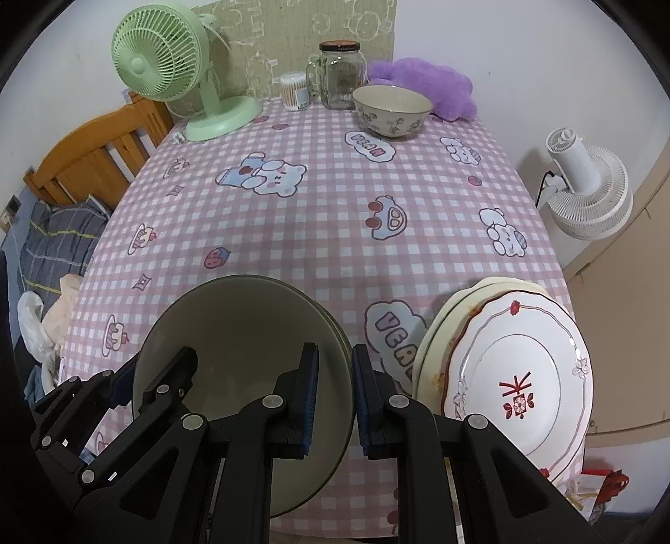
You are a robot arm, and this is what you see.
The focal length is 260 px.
Looking at this photo, would you say the point at (479,383) is nearer to the camera than the point at (363,91)?
A: Yes B: No
A
Find which of the point at (395,504) and the point at (169,114) lies farther from the camera.
A: the point at (395,504) B: the point at (169,114)
B
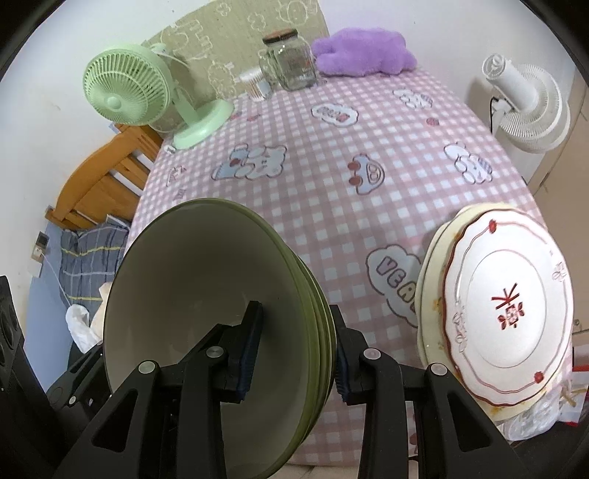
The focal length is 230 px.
Looking at this photo, would you say the point at (385,292) is nearer to the camera than the point at (262,268)?
A: Yes B: No
B
Find which of the point at (422,108) and the point at (186,179) lies farther from the camera.
A: the point at (422,108) B: the point at (186,179)
B
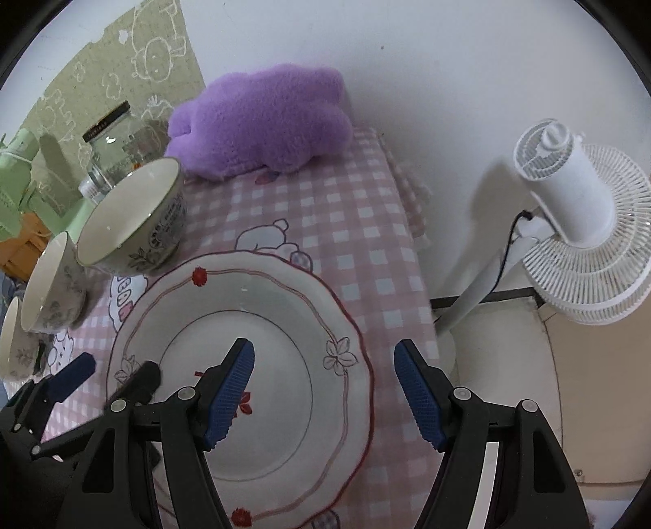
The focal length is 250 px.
Find which of the point at (361,284) and the point at (377,478) lies farther from the camera.
A: the point at (361,284) B: the point at (377,478)
A
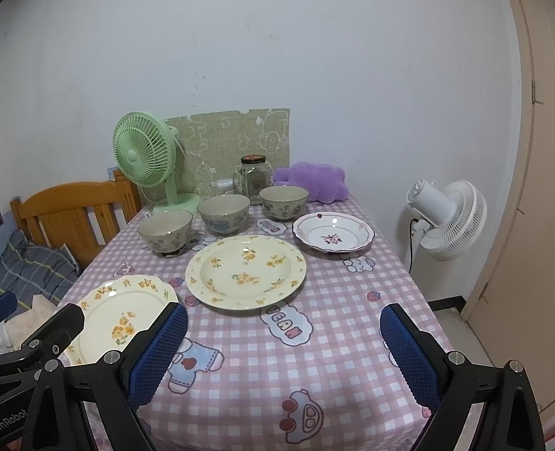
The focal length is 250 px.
Find which of the point at (72,233) and the point at (327,361) lies farther from the camera.
A: the point at (72,233) B: the point at (327,361)
A
